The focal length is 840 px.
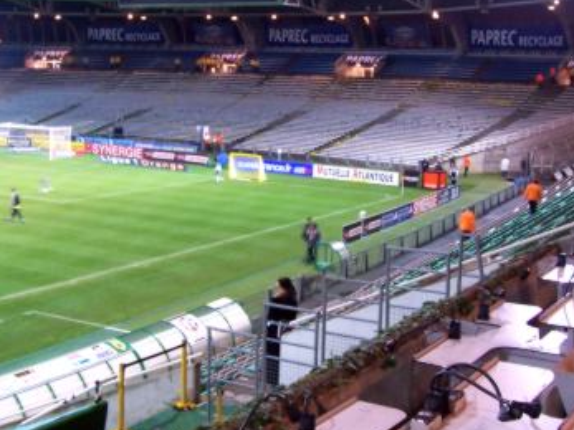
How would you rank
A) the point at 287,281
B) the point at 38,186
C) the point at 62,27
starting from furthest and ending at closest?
the point at 62,27 → the point at 38,186 → the point at 287,281

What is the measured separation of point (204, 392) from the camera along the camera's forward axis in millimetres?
13296

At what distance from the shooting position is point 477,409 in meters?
5.30

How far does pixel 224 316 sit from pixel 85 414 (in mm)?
4139

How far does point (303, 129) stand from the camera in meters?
55.8

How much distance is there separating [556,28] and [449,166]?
17.7m

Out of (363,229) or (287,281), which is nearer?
(287,281)

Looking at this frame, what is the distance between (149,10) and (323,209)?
1510 inches

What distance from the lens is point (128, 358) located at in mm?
13579

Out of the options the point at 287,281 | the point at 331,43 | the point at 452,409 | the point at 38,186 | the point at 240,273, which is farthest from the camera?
the point at 331,43

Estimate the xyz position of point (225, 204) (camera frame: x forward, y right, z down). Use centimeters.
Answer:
(3588, -263, -47)

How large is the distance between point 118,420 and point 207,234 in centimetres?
1740

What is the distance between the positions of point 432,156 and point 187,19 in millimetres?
32739

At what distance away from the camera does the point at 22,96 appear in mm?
71428

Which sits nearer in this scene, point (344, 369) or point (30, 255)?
point (344, 369)

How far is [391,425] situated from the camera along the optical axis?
529 cm

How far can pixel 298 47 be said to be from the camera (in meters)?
68.0

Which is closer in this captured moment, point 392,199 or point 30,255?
point 30,255

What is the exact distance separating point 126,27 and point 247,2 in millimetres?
52782

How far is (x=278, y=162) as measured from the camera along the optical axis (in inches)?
1854

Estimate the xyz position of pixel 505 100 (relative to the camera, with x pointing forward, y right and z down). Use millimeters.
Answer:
(54228, 14039, -7418)

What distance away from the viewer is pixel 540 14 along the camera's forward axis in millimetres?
54454

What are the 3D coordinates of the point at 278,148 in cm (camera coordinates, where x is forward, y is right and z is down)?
(5272, -53, -423)
